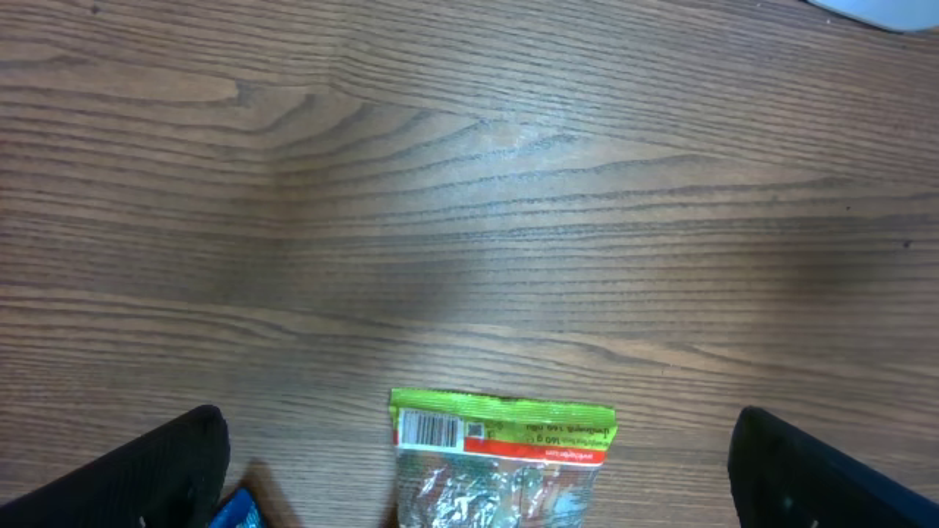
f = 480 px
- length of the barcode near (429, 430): 0.038 metres
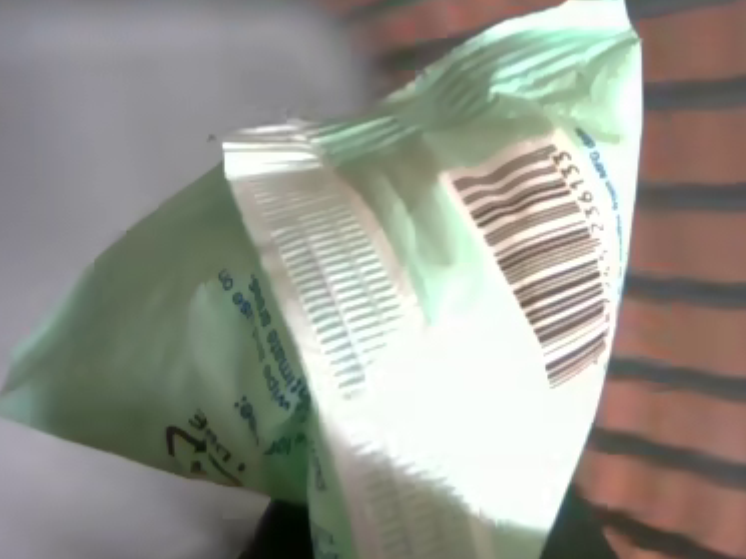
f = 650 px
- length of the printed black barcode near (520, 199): 0.025 metres
